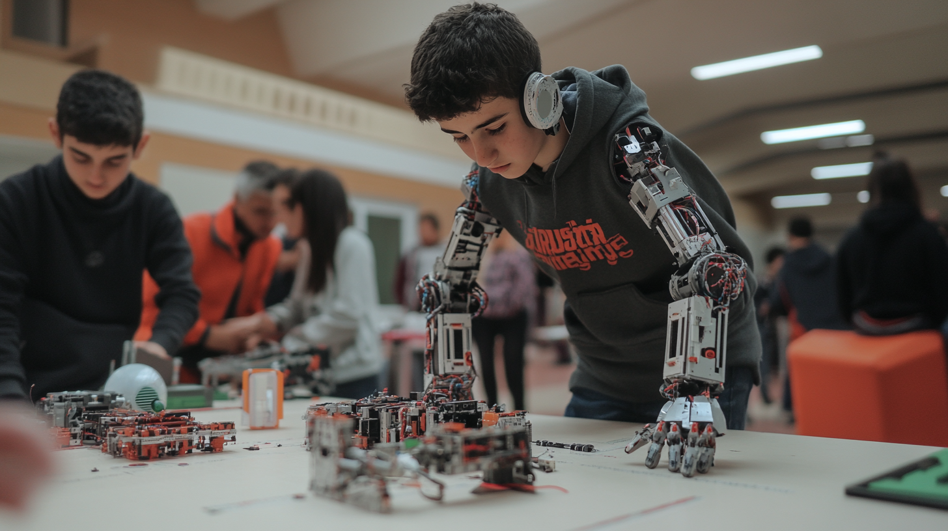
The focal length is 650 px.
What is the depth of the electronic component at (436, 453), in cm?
85.1
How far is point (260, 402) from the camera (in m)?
1.604
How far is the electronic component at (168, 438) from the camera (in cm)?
124.3
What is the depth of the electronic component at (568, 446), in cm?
123.5
